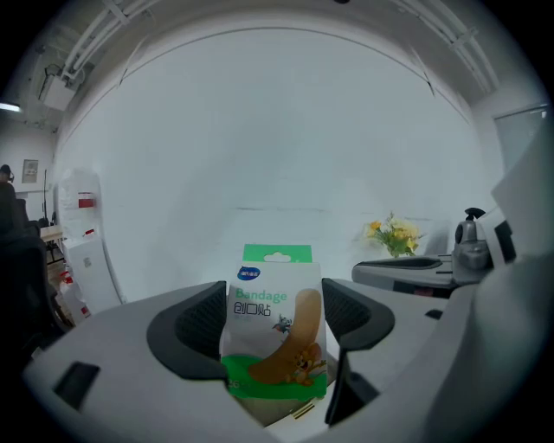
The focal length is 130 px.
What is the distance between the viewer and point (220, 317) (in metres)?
0.07

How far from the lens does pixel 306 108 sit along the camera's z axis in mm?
400

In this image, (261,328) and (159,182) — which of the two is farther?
(159,182)

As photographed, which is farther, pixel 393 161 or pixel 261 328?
pixel 393 161

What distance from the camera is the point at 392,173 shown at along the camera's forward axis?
0.43 metres

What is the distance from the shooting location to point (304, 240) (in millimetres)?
466

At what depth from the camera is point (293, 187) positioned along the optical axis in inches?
17.44

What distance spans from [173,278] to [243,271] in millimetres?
657

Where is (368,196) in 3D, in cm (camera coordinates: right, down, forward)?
(35.7, -9.1, 44.5)

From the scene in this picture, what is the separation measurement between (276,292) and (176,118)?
0.73 metres

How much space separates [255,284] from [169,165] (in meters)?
0.61

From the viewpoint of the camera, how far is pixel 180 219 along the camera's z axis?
1.499ft

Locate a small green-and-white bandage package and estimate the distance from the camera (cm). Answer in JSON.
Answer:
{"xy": [275, 330], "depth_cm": 6.7}

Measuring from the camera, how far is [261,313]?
7.3 cm

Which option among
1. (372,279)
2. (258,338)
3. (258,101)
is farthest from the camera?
(258,101)

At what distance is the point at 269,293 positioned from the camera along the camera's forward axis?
3.16 inches

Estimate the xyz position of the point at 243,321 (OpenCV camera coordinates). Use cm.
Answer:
(-2.1, 6.5, 7.0)

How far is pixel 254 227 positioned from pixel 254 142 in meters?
0.30
